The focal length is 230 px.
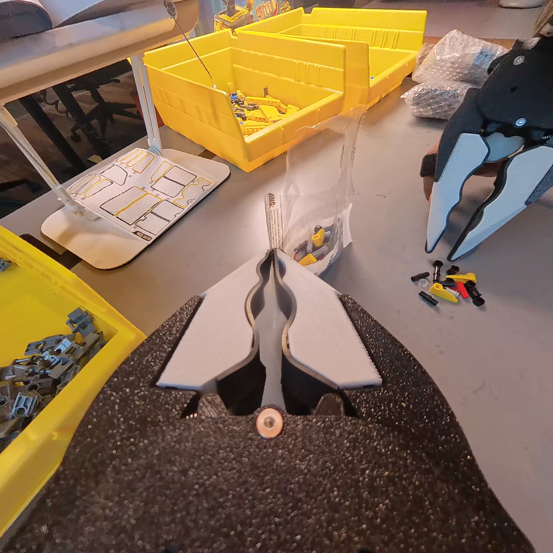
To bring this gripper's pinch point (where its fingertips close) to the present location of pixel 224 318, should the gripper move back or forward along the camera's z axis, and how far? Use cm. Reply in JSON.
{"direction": "back", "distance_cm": 6.7}

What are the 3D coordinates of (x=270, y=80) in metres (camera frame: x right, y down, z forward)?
(-0.012, -0.371, 0.439)

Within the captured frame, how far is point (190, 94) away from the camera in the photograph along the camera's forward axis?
1.015 feet

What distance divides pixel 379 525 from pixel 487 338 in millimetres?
210

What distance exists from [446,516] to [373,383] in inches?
1.08

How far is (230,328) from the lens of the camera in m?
0.082

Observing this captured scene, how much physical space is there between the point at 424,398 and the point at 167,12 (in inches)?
13.82

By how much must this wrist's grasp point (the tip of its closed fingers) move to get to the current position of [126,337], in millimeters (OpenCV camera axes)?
(-99, 54, 0)

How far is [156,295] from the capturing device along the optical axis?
0.233 meters

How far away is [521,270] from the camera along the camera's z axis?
0.714 ft

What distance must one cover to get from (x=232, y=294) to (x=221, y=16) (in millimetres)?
601

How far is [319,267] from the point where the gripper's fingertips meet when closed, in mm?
50

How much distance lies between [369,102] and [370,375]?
1.570 feet

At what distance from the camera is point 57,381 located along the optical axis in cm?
17.9

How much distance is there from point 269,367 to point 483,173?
29.0 cm

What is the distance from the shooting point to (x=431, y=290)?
0.689 feet

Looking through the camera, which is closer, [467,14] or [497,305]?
[497,305]

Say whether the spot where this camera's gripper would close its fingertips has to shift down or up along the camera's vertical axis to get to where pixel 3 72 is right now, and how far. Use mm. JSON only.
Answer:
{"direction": "up", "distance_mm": 118}

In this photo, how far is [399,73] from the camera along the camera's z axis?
0.419m

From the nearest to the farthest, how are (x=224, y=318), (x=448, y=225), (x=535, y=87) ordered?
(x=224, y=318)
(x=535, y=87)
(x=448, y=225)

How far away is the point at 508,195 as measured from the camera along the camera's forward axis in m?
0.190

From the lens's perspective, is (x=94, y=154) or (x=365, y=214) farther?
(x=94, y=154)

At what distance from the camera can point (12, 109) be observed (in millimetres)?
2284

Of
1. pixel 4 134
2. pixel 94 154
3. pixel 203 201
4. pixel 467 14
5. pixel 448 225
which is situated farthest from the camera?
pixel 4 134

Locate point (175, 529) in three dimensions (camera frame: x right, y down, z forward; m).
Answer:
(-0.017, 0.042, 0.038)

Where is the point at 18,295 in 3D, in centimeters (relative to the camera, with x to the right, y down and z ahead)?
(-26.7, 2.0, 24.0)

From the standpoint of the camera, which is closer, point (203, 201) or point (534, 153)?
point (534, 153)
